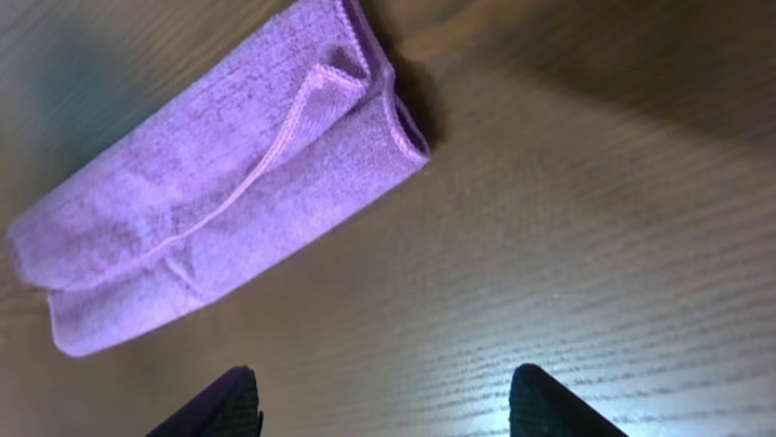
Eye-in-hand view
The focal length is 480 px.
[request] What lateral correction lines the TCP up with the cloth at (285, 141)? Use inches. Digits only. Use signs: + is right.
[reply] -1.7
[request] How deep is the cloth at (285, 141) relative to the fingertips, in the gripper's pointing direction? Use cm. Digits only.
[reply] 14.3
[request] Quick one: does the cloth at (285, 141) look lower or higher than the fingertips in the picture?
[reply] higher
